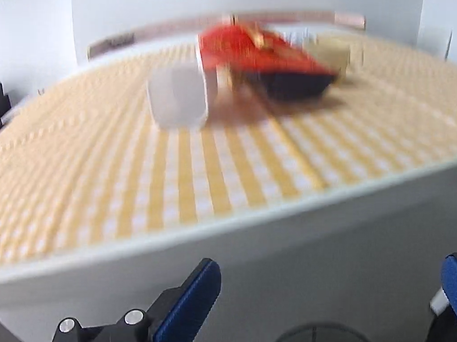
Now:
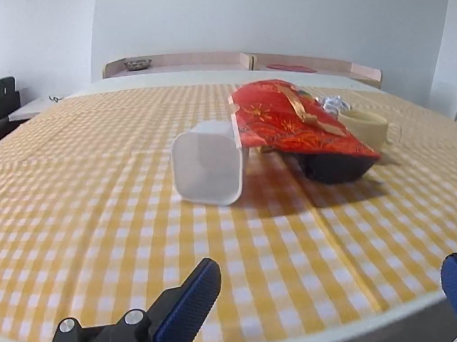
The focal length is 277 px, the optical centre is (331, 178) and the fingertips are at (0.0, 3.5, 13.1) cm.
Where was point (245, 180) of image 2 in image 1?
[213, 104]
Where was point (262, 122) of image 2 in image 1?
[222, 53]
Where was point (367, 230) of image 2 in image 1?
[321, 133]
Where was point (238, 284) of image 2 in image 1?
[198, 177]
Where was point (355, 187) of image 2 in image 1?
[317, 104]
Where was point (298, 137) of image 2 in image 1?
[255, 60]
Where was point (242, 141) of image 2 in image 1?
[204, 68]
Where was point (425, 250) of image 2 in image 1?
[378, 147]
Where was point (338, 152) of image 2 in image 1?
[293, 71]
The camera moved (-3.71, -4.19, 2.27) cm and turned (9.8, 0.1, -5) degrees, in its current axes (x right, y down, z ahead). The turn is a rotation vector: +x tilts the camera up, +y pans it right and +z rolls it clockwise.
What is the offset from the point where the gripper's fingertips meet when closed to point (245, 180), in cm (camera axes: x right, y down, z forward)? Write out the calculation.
Same point in image 1: (213, 104)
Lens distortion: too large to triangulate
Depth ≈ 26.8 cm
Right of the camera ≈ -8.6 cm
Down from the camera ≈ 0.2 cm
From the fingertips = (right, down, depth) - fingertips = (-8.6, 0.2, 26.8) - (0.0, 3.5, 13.1) = (-8.6, -3.3, 13.7) cm
Between the fingers? no
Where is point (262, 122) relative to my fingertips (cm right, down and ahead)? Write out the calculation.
Same point in image 1: (222, 53)
Lens distortion: too large to triangulate
Depth ≈ 22.4 cm
Right of the camera ≈ -5.8 cm
Down from the camera ≈ -4.7 cm
From the fingertips = (right, down, depth) - fingertips = (-5.8, -4.7, 22.4) - (0.0, 3.5, 13.1) = (-5.8, -8.2, 9.3) cm
Between the fingers? no
